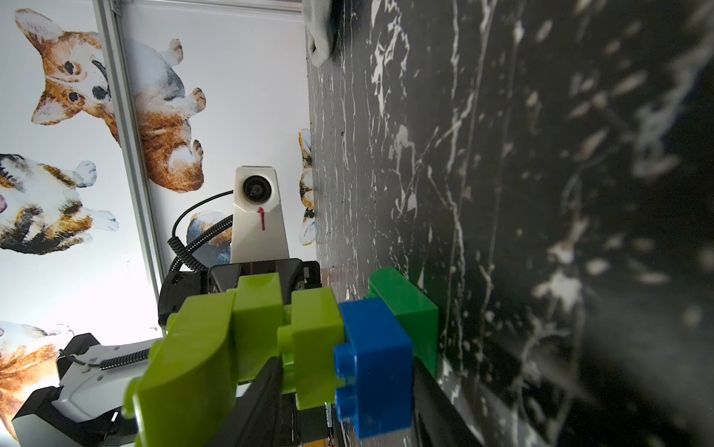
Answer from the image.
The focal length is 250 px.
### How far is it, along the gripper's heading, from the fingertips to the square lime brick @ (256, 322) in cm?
0.7 centimetres

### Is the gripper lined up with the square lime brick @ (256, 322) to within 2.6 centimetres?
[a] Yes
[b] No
[b] No

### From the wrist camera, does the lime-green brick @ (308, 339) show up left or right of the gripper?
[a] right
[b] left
[b] left

